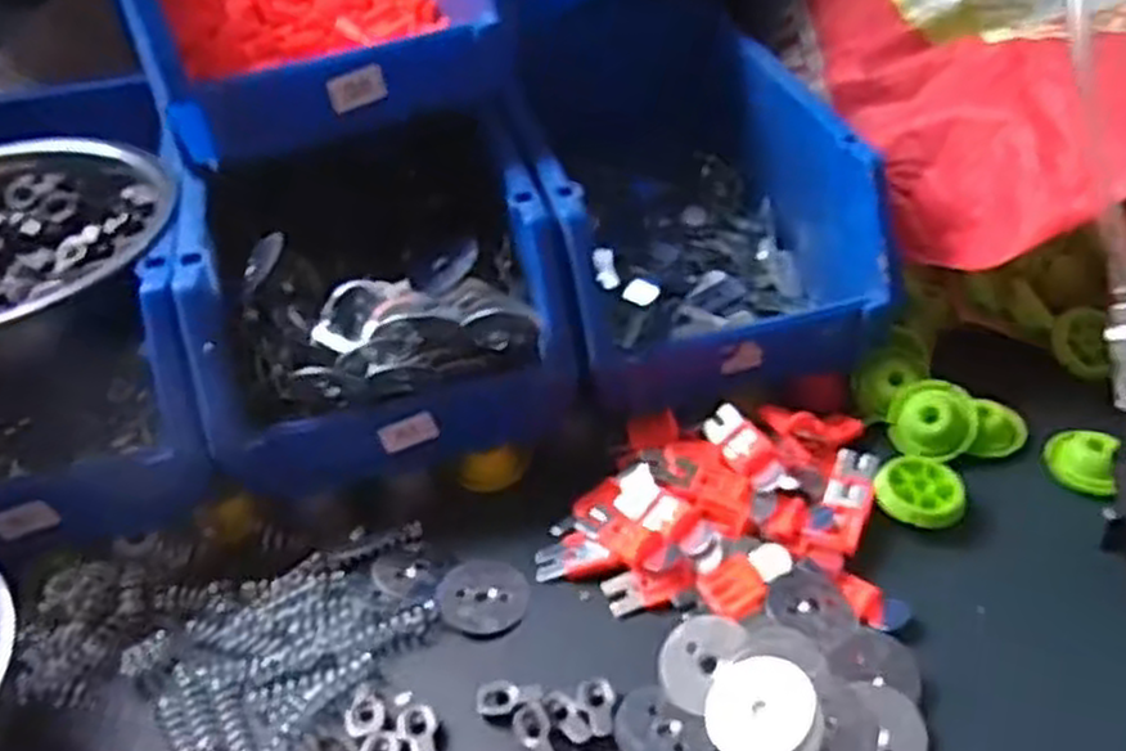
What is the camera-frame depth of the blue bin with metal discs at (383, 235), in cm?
62.2
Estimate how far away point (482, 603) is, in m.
0.520
